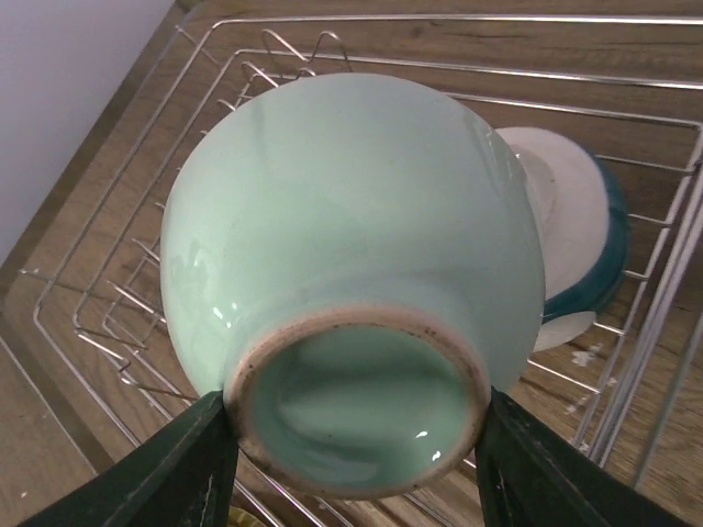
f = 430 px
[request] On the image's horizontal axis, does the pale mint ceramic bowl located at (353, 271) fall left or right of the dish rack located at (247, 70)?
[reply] Right.
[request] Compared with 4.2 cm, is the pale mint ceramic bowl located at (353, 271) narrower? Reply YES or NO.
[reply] NO.
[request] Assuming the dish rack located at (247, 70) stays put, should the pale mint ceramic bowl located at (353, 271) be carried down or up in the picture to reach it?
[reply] Up.
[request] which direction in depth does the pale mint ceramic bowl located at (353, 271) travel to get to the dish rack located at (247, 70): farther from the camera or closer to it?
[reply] Farther.
